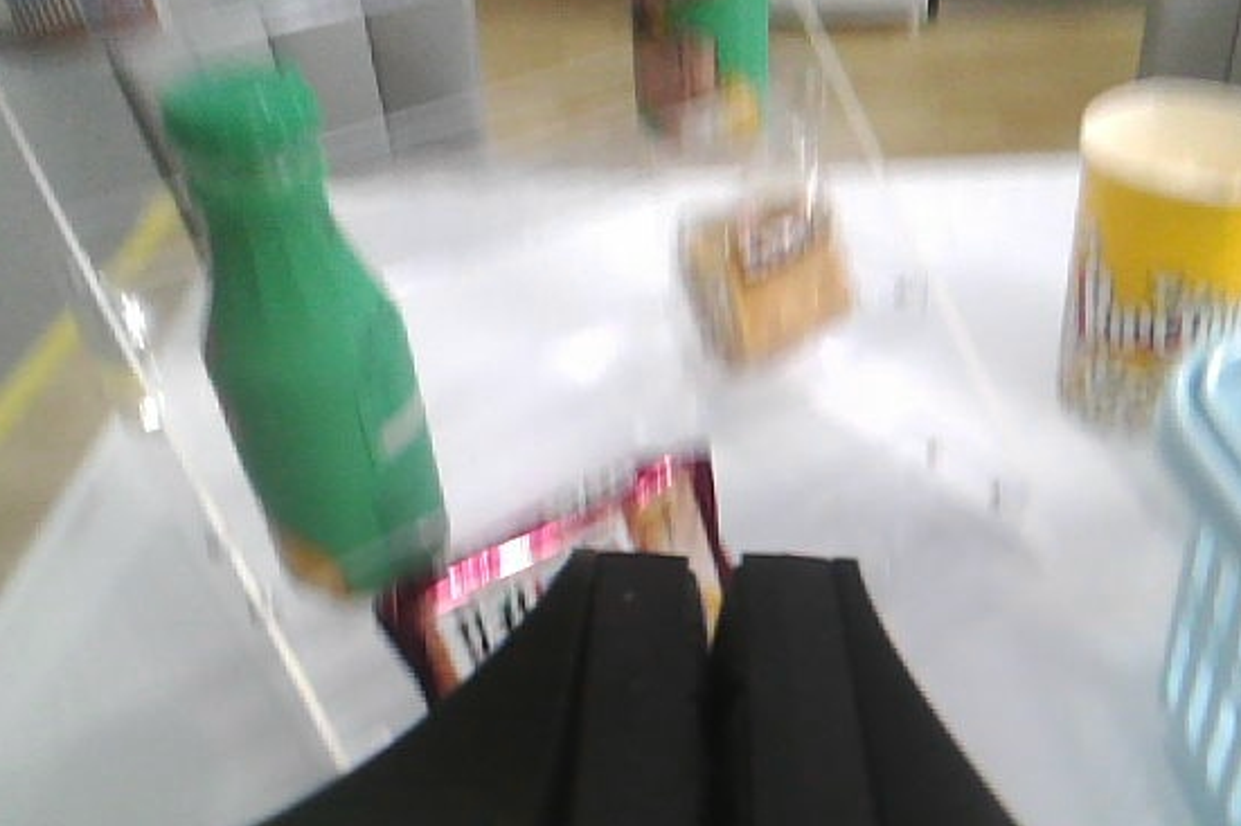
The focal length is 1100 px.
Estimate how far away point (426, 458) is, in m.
0.413
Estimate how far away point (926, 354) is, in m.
0.715
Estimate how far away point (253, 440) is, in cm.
37.4
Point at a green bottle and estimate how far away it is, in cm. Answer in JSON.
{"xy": [305, 343], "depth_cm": 34.8}
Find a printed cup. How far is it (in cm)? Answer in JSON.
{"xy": [1212, 149], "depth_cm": 58.5}
